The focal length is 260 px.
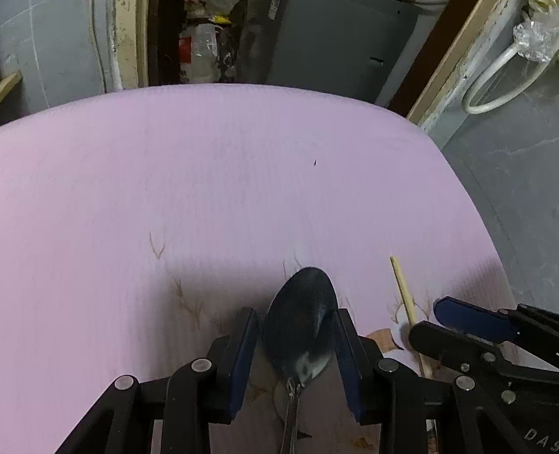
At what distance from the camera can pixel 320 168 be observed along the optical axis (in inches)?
6.91

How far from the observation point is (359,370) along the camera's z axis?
7.0cm

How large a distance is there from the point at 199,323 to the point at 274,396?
0.164 ft

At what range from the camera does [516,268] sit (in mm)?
459

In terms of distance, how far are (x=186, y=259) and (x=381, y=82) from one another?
108.9 centimetres

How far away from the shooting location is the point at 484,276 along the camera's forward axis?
0.163 m

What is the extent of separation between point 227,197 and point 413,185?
14.7 centimetres

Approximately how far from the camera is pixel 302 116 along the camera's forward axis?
0.628 ft

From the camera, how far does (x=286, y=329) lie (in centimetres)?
11.1

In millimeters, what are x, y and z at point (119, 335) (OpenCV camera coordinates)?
(-78, 50, 102)

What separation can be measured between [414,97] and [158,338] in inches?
30.88

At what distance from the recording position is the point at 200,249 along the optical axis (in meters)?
0.134

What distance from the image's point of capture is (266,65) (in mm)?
800

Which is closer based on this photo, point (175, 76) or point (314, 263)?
point (314, 263)

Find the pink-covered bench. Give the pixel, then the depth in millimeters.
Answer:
(170, 187), 144 millimeters

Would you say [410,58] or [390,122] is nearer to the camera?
[390,122]

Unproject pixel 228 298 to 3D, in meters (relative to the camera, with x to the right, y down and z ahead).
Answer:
(-0.026, 0.035, 0.125)
